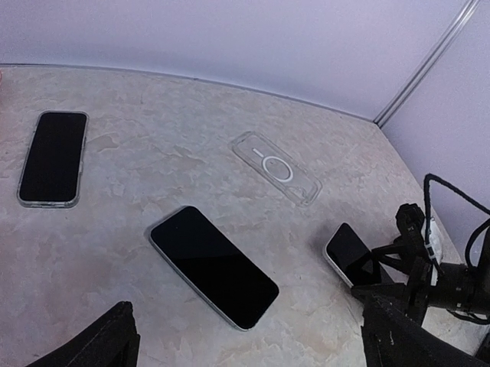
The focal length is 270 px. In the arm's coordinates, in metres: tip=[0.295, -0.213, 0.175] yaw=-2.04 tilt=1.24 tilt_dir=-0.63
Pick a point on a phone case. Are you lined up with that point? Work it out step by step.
Phone case: pixel (29, 204)
Where the gripper would land if lowered straight down: (173, 354)
Gap right in the image: about -0.180 m
Gap up in the image: about 0.112 m
Image right, in the arm's axes = (cos(yaw), sin(yaw)) = (cos(-2.04), sin(-2.04)) = (-0.452, -0.892)
Image up, in the arm's axes = (-sin(yaw), cos(yaw)) = (0.892, -0.452)
Move = gap right * image right + gap up * image up = -0.180 * (-0.452, -0.892) + 0.112 * (0.892, -0.452) = (0.181, 0.110) m
Goal = tip + move = (0.295, -0.213) + (0.181, 0.110) = (0.476, -0.103) m
Distance to move = sqrt(0.181^2 + 0.110^2) = 0.212 m
Lined up (within 0.02 m)? 0.212 >= 0.02, so no
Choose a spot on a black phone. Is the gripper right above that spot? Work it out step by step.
Black phone: pixel (346, 252)
Where the gripper would land if lowered straight down: (173, 354)
Gap right in the image: about 0.210 m
Gap up in the image: about 0.134 m
Image right, in the arm's axes = (cos(yaw), sin(yaw)) = (cos(-2.04), sin(-2.04)) = (-0.452, -0.892)
Image up, in the arm's axes = (-sin(yaw), cos(yaw)) = (0.892, -0.452)
Move = gap right * image right + gap up * image up = 0.210 * (-0.452, -0.892) + 0.134 * (0.892, -0.452) = (0.025, -0.248) m
Goal = tip + move = (0.295, -0.213) + (0.025, -0.248) = (0.320, -0.461) m
Distance to move = sqrt(0.025^2 + (-0.248)^2) = 0.249 m
Lined up (within 0.02 m)? 0.249 >= 0.02, so no
